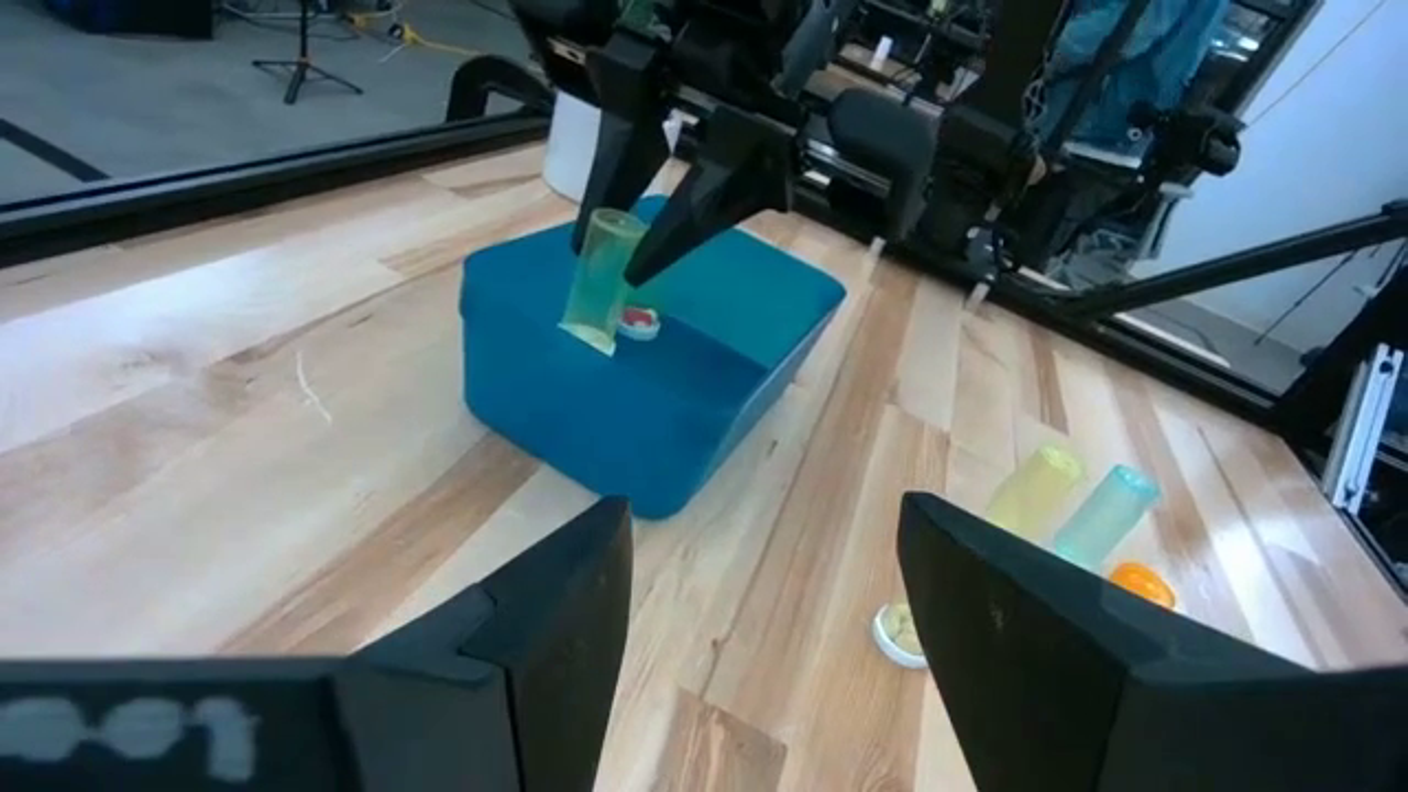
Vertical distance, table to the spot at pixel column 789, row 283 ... 2.1 inches
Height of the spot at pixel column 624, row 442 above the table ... 1.4 inches
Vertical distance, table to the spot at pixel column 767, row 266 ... 2.2 inches
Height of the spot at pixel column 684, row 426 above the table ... 2.2 inches
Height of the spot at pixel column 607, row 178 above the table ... 4.2 inches
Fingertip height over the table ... 5.3 inches
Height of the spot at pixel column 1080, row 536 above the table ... 1.0 inches
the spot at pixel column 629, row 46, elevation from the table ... 6.0 inches
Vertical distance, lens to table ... 8.1 inches
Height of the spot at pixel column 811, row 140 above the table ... 5.8 inches
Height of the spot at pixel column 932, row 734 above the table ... 0.0 inches
